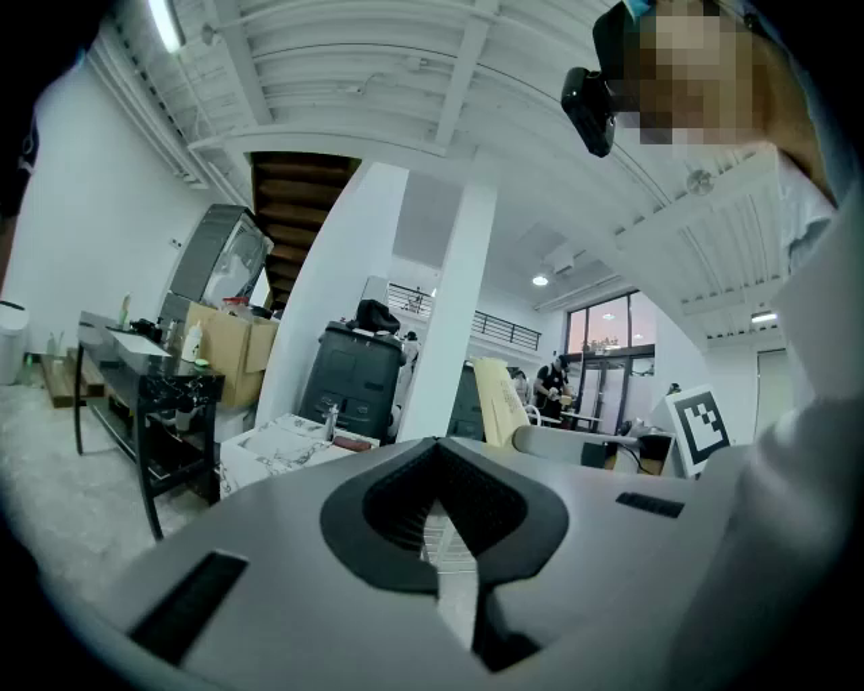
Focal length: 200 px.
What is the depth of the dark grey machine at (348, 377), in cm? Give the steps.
Actual size ~ 54.5 cm
Opposite edges: (312, 369), (395, 389)
Apparent size = sqrt((395 - 312)**2 + (389 - 369)**2) = 85 px
Depth = focal length * actual size / apparent size = 200 * 54.5 / 85 = 128.2 cm
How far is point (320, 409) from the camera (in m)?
1.12
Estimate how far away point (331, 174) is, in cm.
151.0
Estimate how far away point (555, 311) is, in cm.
696.9
